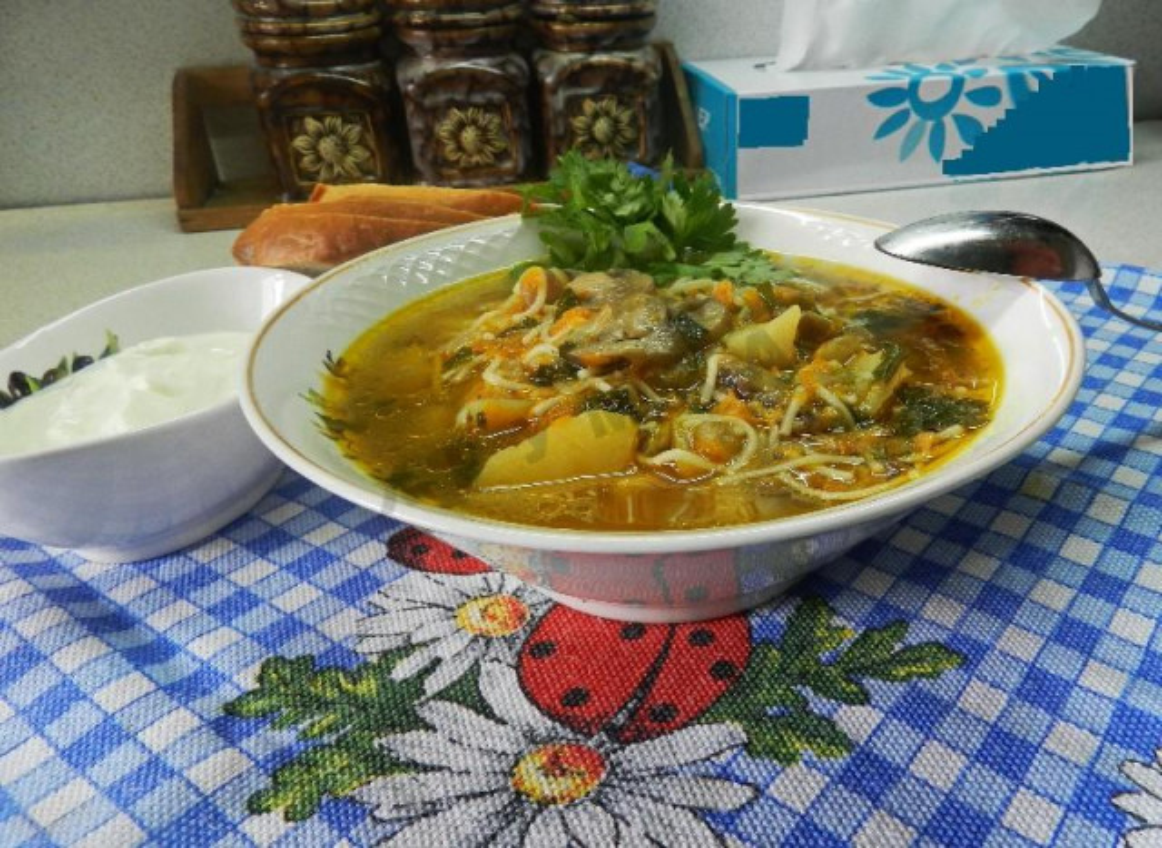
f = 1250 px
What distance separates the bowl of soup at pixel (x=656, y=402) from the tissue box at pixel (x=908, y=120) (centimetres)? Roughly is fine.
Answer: approx 34 centimetres
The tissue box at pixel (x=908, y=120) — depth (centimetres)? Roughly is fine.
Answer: Roughly 61 centimetres from the viewpoint.
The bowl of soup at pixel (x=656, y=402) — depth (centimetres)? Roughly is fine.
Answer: Its depth is about 34 centimetres.
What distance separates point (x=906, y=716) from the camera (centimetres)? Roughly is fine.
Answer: It's 27 centimetres away.
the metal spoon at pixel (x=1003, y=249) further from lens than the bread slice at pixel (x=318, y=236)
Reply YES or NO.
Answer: NO
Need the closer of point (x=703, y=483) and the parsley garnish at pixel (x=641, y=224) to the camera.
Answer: Closer: point (x=703, y=483)
